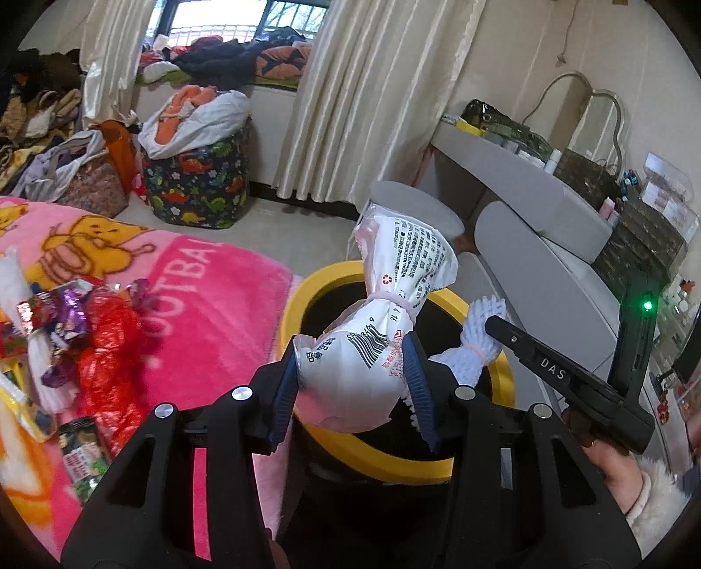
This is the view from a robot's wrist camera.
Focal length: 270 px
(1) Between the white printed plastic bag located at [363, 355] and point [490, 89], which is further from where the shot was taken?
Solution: point [490, 89]
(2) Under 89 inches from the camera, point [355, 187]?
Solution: yep
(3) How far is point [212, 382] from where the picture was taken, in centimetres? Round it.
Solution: 19 centimetres
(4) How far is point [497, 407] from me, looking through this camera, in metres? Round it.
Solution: 0.07 metres
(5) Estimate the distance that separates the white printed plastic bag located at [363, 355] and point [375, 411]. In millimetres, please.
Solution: 27 millimetres
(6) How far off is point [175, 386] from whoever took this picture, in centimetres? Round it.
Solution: 17 centimetres
